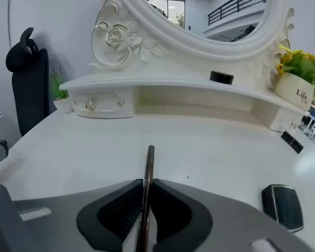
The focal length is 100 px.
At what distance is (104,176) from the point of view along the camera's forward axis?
0.119 metres

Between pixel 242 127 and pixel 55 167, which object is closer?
pixel 55 167

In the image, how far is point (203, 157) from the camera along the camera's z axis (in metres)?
0.154

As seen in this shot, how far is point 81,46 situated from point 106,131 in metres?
0.392

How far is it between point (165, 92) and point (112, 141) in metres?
0.210

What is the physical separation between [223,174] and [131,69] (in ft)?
1.050

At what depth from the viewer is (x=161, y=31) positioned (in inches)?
8.21

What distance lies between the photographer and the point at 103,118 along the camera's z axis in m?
0.230

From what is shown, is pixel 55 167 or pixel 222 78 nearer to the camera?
pixel 55 167

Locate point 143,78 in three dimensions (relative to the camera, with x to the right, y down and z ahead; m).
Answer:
(-0.024, -0.087, 0.181)

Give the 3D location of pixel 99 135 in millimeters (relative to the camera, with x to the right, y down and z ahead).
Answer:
(-110, 19, 183)

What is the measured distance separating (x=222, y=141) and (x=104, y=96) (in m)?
0.254

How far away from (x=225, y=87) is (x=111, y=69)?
297 mm

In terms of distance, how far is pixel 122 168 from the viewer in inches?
5.16

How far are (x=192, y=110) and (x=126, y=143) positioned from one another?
20.2cm

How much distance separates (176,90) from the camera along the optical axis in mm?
301

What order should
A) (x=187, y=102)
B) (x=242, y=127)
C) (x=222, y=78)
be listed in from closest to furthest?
1. (x=222, y=78)
2. (x=242, y=127)
3. (x=187, y=102)

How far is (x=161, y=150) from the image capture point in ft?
0.533

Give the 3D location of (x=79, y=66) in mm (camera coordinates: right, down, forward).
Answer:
(-321, -254, 340)

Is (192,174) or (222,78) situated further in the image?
(222,78)

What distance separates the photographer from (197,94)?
30.4 centimetres

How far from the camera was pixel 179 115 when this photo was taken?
26.0 cm

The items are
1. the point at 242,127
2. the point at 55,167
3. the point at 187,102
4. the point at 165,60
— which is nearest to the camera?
the point at 55,167
